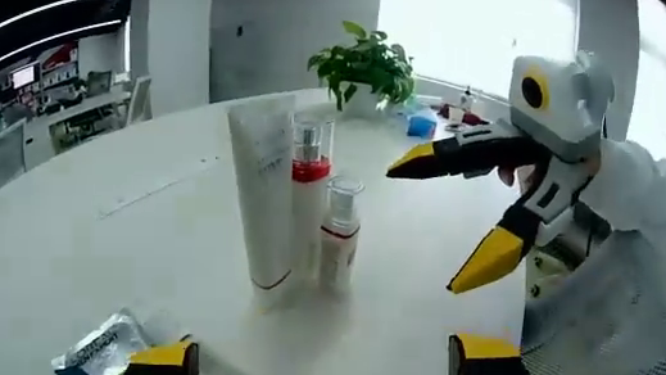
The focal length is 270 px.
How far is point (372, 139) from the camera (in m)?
0.723
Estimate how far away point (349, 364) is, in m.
0.209
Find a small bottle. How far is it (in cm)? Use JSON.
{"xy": [341, 225], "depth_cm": 22.0}
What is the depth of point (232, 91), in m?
3.185
